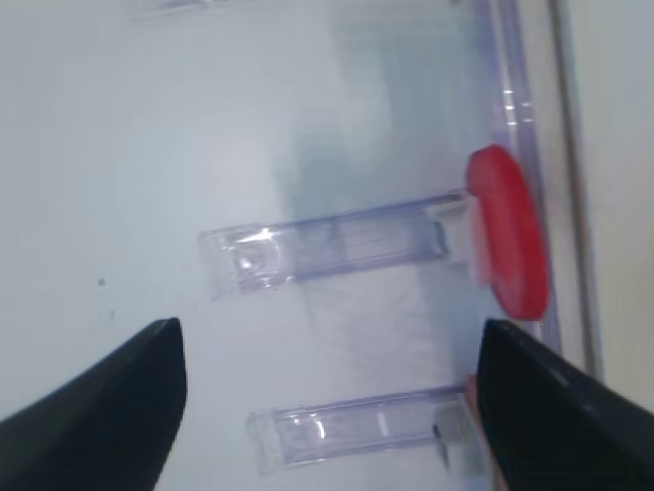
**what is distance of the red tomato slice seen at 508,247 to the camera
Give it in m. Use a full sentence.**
The red tomato slice seen at 508,247 sits 0.211 metres from the camera.

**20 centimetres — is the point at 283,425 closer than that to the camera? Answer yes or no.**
No

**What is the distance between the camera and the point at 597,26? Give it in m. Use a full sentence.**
The z-distance from the camera to the point at 597,26 is 0.254 metres.

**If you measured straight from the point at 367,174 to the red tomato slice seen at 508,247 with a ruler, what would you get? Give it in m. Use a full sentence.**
Measured in 3D, the distance from the point at 367,174 to the red tomato slice seen at 508,247 is 0.090 metres.

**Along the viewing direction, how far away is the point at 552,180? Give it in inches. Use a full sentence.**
The camera sees the point at 552,180 at a depth of 10.7 inches.

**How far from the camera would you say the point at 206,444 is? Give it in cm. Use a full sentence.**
The camera sees the point at 206,444 at a depth of 30.9 centimetres.

